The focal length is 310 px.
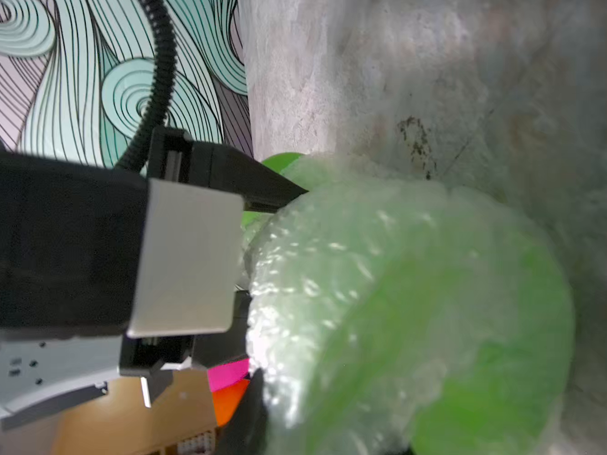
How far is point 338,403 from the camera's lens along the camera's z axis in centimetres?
7.0

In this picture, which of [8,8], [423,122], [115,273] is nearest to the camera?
[115,273]

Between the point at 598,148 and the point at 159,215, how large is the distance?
0.108 m

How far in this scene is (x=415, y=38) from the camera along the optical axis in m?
0.127

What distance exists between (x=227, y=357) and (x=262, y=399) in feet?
0.254

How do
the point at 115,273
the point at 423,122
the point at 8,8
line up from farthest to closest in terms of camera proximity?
the point at 8,8
the point at 423,122
the point at 115,273

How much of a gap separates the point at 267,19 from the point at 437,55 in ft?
0.940

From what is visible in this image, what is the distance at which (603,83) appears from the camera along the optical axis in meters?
0.072

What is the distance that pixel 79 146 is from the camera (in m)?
0.554

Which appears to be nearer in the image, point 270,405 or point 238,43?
point 270,405

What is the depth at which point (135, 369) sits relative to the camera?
0.451 ft

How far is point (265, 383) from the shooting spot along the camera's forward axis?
0.079 m

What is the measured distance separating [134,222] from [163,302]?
0.018 metres

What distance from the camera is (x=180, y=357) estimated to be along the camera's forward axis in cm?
14.3

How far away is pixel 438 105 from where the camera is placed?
0.122m

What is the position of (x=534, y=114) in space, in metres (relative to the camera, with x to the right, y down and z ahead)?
(0.067, -0.031, 0.088)

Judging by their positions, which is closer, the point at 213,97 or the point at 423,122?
the point at 423,122

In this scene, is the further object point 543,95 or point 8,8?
point 8,8

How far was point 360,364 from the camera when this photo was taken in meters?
0.072

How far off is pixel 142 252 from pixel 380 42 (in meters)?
0.143

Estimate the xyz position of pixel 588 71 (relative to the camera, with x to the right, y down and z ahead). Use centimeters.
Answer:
(7.1, -3.6, 7.4)

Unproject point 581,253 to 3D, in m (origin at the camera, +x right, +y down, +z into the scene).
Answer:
(0.075, 0.006, 0.084)

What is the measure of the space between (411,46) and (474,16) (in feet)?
0.107
